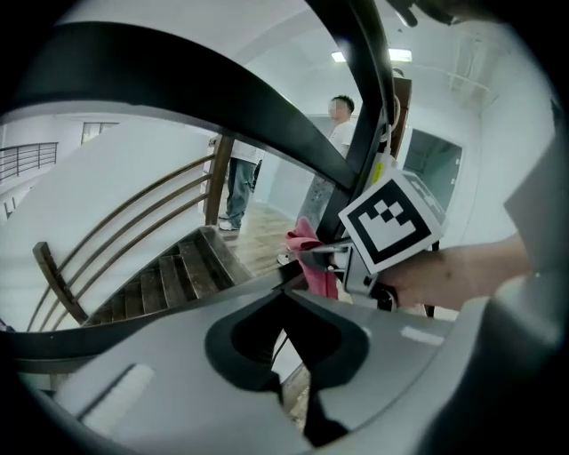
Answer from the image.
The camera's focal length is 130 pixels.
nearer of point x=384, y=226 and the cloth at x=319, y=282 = point x=384, y=226
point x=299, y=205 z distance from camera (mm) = 2659
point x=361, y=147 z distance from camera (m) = 0.19
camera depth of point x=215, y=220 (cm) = 135
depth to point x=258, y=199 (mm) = 2995
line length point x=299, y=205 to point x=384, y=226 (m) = 2.62
